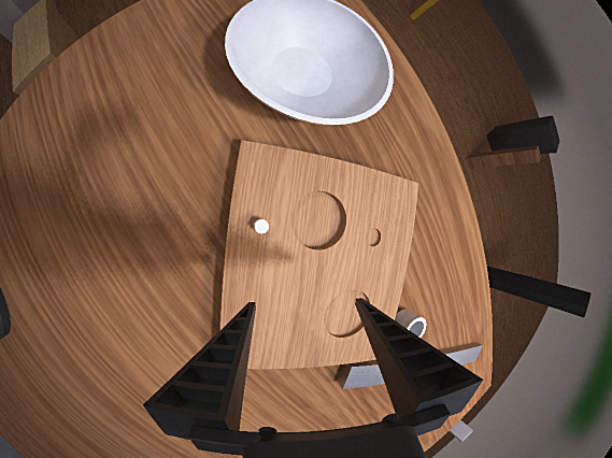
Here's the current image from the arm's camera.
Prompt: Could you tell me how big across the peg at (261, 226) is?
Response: roughly 1.0 centimetres

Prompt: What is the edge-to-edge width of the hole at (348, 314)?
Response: roughly 5.0 centimetres

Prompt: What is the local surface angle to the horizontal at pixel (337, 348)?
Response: roughly 0°

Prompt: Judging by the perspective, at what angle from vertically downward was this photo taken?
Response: roughly 18°

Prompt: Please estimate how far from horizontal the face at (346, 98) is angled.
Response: roughly 42°

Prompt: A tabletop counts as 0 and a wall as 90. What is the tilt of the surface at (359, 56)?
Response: roughly 46°

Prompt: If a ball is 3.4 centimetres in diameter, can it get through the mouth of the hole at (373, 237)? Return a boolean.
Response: false

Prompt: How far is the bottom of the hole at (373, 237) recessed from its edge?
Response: roughly 0.3 centimetres

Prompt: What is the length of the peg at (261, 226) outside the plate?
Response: roughly 0.9 centimetres

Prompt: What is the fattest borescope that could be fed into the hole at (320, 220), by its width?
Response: roughly 4.9 centimetres

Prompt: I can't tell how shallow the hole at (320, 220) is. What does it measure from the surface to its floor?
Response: roughly 0.7 centimetres

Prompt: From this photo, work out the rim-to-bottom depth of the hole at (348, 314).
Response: roughly 0.5 centimetres

